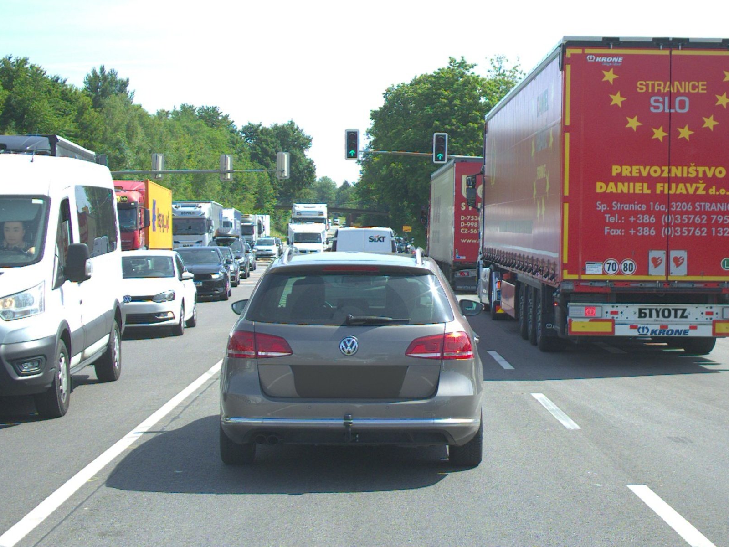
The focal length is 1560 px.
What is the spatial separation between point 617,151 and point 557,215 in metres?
2.61

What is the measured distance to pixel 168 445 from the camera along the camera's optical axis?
11782 mm

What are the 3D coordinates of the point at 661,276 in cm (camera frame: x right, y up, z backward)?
(352, -4, -1845)

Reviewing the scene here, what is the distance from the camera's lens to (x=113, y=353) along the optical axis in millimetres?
16669

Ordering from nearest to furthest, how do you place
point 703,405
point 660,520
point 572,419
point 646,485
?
point 660,520 → point 646,485 → point 572,419 → point 703,405

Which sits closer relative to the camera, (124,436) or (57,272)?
(124,436)

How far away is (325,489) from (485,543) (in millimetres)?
1991

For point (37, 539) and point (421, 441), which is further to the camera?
point (421, 441)

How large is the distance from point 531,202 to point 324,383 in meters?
15.2

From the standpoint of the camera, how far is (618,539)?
321 inches

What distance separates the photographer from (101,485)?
9.80 metres

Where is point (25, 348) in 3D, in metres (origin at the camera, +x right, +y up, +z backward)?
(-2.96, -0.65, -13.68)

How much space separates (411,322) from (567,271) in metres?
10.1

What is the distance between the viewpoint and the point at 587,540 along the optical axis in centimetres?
812

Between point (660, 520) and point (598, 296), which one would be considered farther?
point (598, 296)

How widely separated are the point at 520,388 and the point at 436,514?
25.3 feet

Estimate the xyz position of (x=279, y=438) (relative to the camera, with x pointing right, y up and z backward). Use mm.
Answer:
(-513, -989, -9433)

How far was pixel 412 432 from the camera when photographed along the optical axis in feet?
30.6

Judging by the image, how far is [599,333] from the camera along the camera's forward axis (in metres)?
18.5

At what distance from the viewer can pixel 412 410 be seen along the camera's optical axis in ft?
30.7

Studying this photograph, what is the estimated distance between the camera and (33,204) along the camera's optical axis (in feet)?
50.1

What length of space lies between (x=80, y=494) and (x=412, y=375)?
2.12 metres

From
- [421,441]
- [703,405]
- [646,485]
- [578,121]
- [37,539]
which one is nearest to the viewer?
[37,539]
